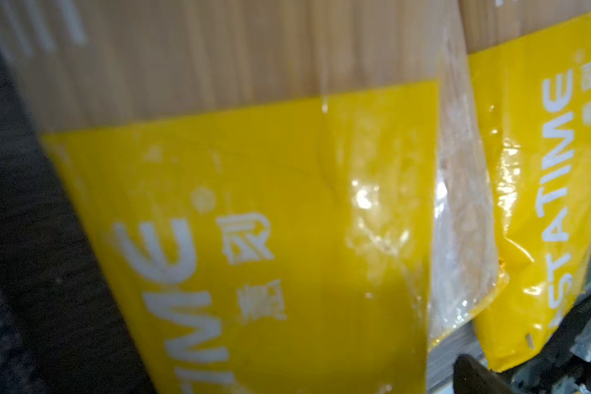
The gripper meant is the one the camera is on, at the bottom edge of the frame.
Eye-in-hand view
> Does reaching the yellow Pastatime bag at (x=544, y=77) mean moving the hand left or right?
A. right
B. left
A
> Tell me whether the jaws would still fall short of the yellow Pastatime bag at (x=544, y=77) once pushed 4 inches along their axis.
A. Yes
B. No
B
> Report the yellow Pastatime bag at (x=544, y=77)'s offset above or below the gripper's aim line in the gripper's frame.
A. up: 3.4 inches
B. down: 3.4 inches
A
